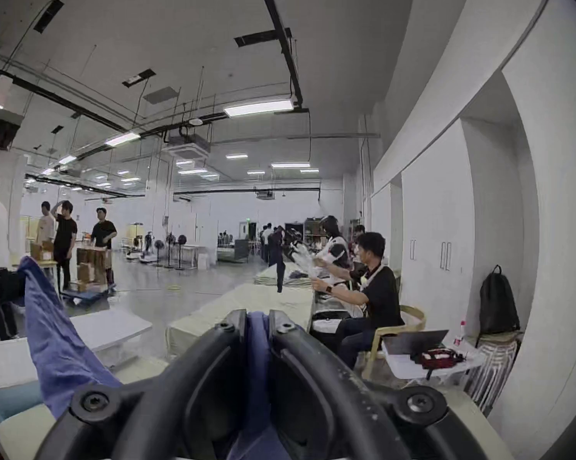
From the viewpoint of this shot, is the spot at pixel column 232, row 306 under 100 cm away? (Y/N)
N
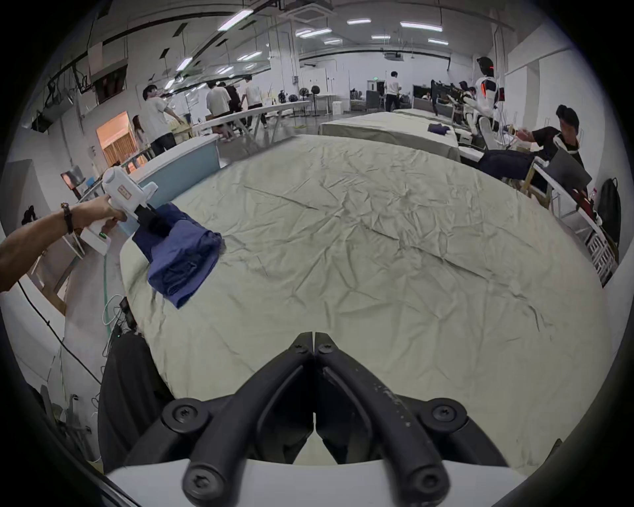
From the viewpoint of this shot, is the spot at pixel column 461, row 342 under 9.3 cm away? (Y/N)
N
